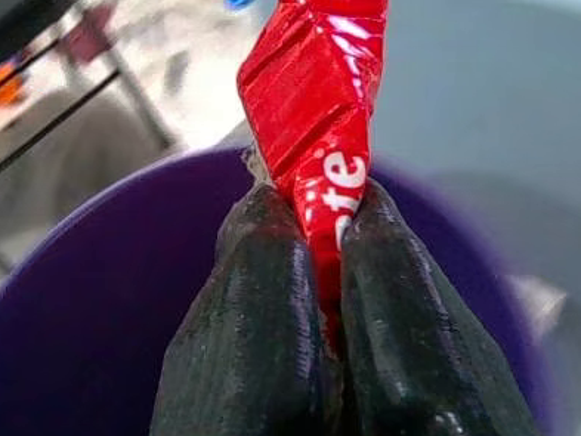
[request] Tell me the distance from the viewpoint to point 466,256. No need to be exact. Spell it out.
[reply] twenty-seven centimetres
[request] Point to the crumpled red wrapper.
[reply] 315,92
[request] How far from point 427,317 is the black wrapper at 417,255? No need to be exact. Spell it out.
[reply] no black wrapper in this image
